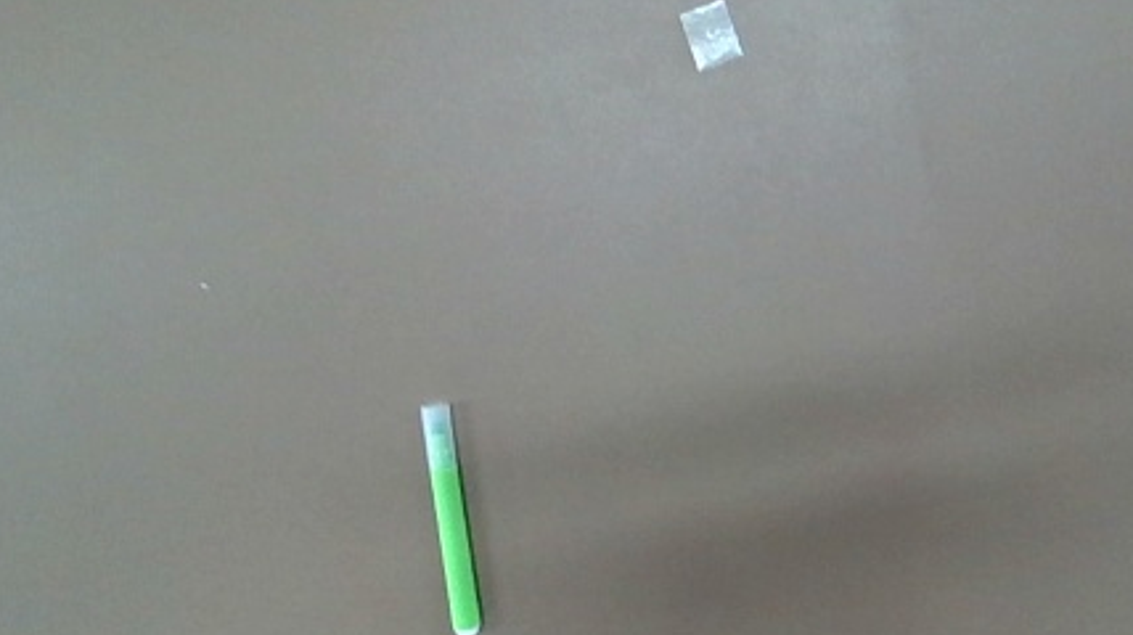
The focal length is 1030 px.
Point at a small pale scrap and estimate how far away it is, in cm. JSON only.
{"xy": [708, 35], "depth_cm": 51.3}
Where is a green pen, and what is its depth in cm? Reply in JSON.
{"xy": [451, 519], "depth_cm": 55.7}
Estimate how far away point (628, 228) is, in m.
0.532
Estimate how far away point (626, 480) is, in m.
0.554
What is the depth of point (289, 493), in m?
0.568
